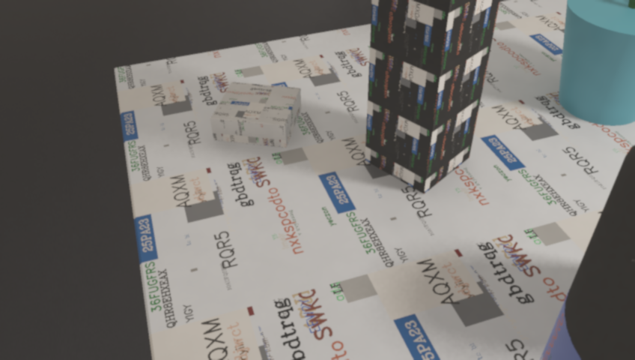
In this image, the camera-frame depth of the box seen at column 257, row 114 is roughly 60 centimeters.
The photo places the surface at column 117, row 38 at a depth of 232 centimeters.
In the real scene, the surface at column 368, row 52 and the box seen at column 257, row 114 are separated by 22 centimeters, point to point.
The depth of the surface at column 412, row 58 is 47 centimeters.
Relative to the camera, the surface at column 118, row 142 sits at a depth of 179 centimeters.
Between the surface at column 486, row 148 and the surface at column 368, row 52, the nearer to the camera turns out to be the surface at column 486, row 148.
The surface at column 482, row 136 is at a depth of 61 centimeters.
